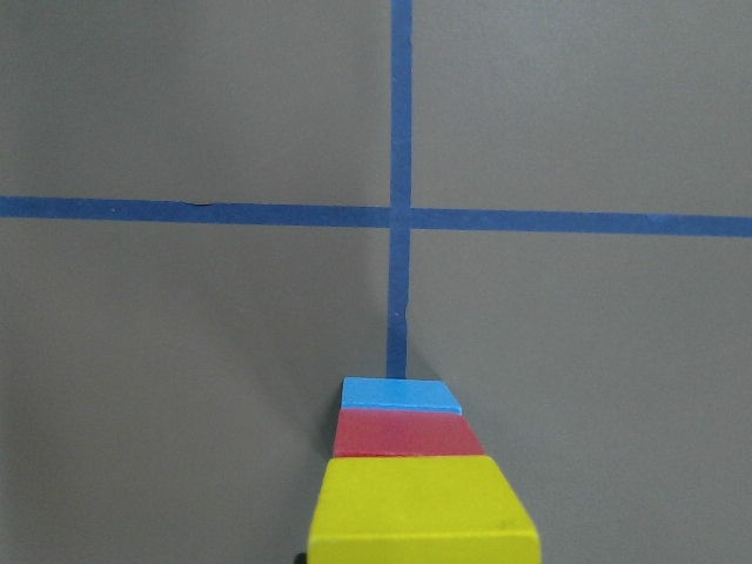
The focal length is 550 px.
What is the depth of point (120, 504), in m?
0.269
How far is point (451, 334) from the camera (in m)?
0.268
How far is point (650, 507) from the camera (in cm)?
27.5
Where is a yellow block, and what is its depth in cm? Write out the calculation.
Position in the image: (431, 510)
Opposite edges: (316, 509), (524, 509)
Size in pixels = 524 - 316 = 208 px
True size ≈ 5.1 cm
Distance from the camera = focal length * true size / size in pixels = 550 * 5.1 / 208 = 13.5 cm
